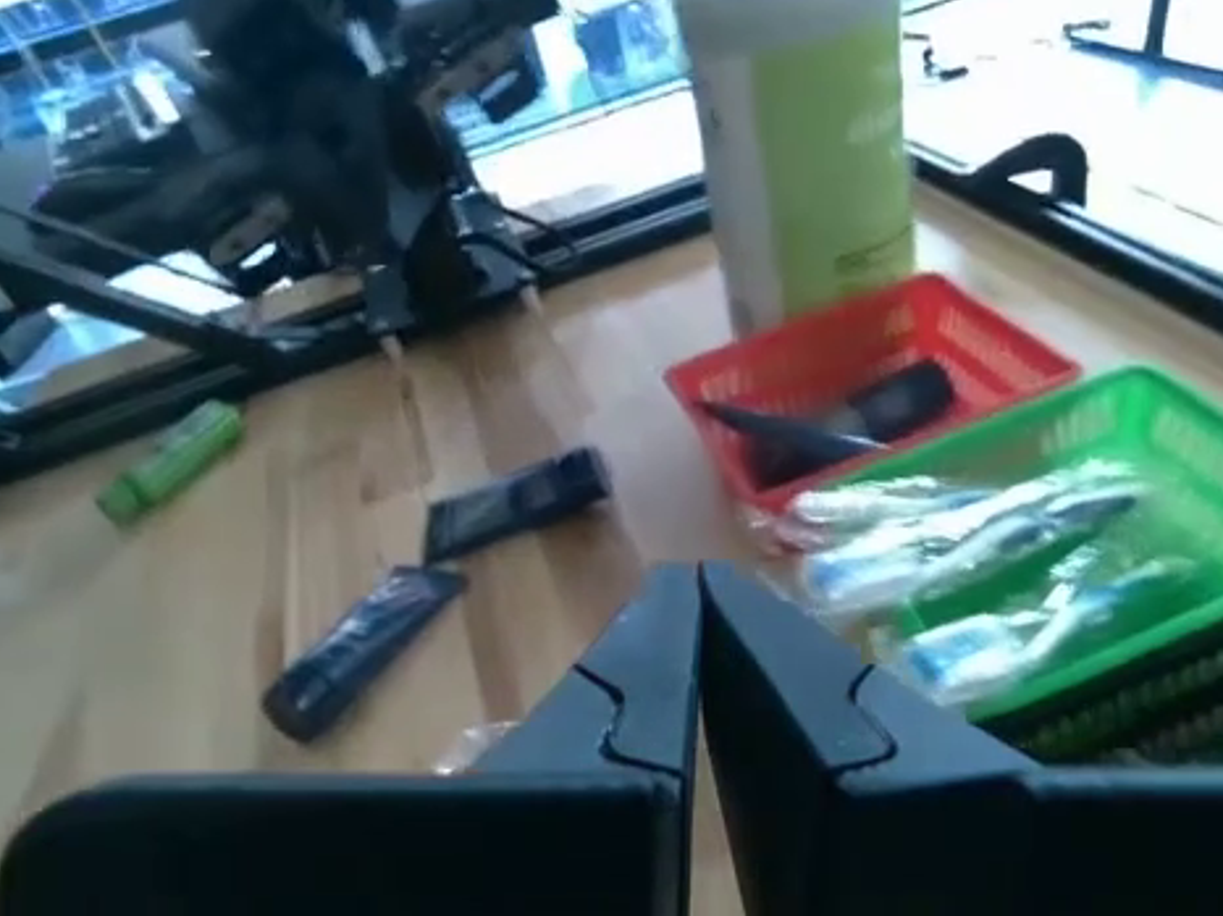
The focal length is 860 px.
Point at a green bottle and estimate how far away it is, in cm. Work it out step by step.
Pixel: (203, 434)
Endpoints: (107, 518), (235, 409)
Size in the image = √((235 − 107)² + (518 − 409)²) = 168 px
Real size ≈ 10.1 cm
Depth = focal length × real size ÷ size in the image = 860 × 10.1 ÷ 168 = 51.7 cm
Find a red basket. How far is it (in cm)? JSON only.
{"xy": [804, 363], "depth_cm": 43.4}
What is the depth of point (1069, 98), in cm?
269.5
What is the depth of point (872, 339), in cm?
43.9
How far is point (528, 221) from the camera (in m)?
0.67
